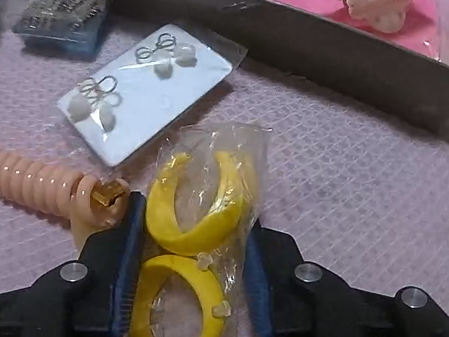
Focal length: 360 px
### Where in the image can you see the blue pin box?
(61, 18)

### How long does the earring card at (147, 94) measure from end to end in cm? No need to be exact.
6 cm

